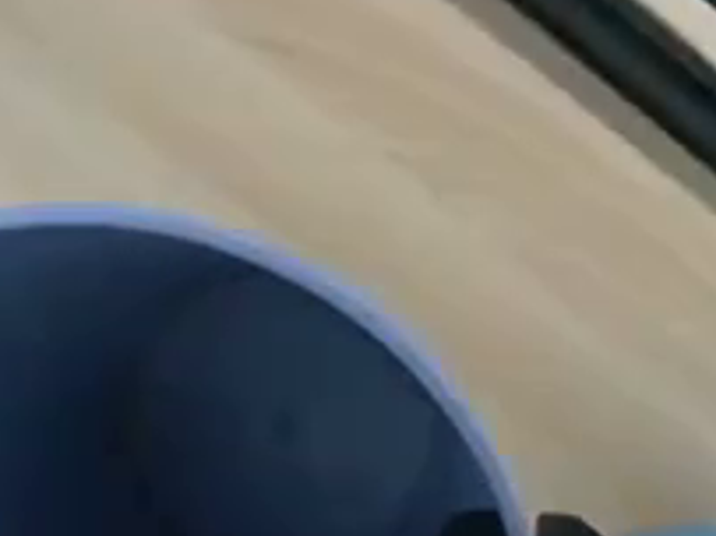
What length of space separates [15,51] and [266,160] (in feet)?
0.233

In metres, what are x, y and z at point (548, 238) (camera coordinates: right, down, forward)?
(0.054, -0.008, 0.319)

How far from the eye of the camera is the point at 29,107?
31.1 centimetres

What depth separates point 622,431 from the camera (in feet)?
1.043

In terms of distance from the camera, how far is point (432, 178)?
0.317 meters

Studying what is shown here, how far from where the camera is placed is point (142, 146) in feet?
1.023

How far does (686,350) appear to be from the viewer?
321mm

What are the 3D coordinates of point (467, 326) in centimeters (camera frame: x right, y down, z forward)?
(3.1, 1.7, 31.6)

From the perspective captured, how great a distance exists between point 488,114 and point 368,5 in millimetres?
44

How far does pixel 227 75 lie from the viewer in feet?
1.031

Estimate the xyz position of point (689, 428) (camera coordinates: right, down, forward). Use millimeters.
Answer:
(96, 46, 320)

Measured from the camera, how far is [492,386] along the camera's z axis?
1.035 feet

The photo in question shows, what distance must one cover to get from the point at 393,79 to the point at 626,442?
4.75 inches

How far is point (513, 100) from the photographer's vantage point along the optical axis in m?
0.319

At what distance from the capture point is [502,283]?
317 mm
